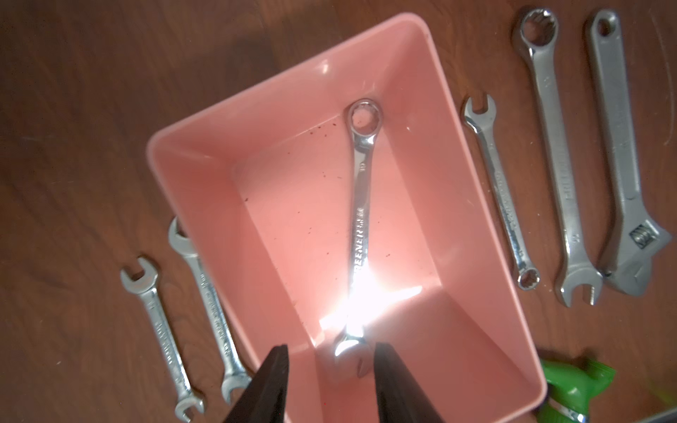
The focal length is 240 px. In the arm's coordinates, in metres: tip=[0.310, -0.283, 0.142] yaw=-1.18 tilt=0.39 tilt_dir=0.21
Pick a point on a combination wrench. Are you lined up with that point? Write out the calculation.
Combination wrench: at (361, 205)
Where the gripper would land: (325, 257)
Gap right in the image ≈ 0.033 m
Gap up in the image ≈ 0.047 m
Image right, in the arm's axes = (cos(yaw), sin(yaw)) = (cos(-1.18), sin(-1.18)) = (0.381, -0.925)
Image up, in the arm's axes = (-sin(yaw), cos(yaw)) = (0.925, 0.381)
Move = gap right · image right + gap up · image up = 0.033 · (0.381, -0.925) + 0.047 · (0.925, 0.381) = (0.056, -0.013) m
Target = tip + move = (0.310, -0.283) + (0.056, -0.013) = (0.366, -0.296) m
Length of the move = √(0.056² + (-0.013)²) = 0.057 m
Lined up (within 0.02 m)? 0.057 ≥ 0.02, so no
